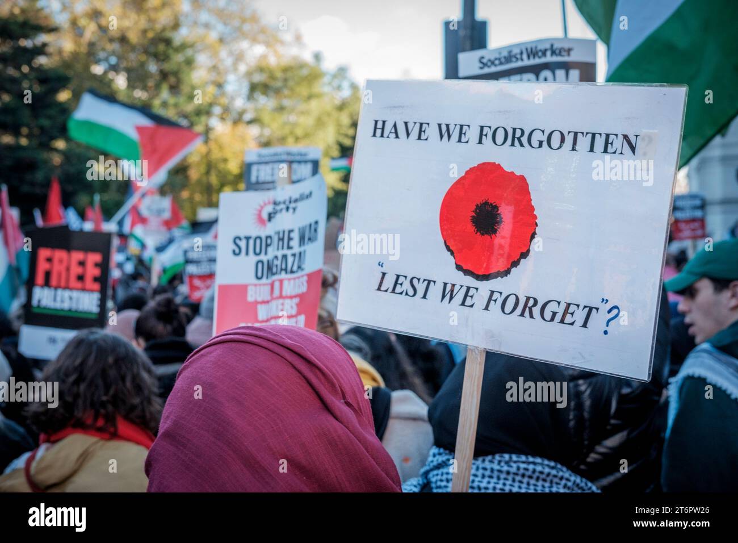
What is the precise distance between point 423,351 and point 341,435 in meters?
2.78

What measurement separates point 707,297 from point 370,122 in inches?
73.3

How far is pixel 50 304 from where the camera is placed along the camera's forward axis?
4.87 metres

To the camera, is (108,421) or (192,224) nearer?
(108,421)

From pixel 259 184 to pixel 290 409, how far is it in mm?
3755

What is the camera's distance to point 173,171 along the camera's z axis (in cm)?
3453

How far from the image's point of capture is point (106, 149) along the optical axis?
1051 centimetres

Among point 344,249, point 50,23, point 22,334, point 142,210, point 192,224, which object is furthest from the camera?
point 50,23

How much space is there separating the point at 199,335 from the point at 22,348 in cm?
148

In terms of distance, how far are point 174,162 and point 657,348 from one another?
8212mm

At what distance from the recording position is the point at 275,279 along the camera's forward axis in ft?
10.9

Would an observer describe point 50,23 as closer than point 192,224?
No

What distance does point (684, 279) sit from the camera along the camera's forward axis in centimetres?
299

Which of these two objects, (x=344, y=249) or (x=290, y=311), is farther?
(x=290, y=311)

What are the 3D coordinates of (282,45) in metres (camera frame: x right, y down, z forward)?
(-4.35, -11.43, 32.09)

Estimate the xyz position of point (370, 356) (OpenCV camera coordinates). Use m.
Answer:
(0.01, 0.58, 4.32)

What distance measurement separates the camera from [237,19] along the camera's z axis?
3081cm

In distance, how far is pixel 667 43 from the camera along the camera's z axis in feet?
11.1

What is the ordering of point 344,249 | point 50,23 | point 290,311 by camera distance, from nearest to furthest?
point 344,249 < point 290,311 < point 50,23

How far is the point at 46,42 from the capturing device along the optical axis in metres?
28.5

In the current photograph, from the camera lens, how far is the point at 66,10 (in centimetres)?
3198

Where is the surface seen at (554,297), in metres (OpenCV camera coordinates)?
(0.53, 0.08, 1.82)

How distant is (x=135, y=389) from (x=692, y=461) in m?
2.20
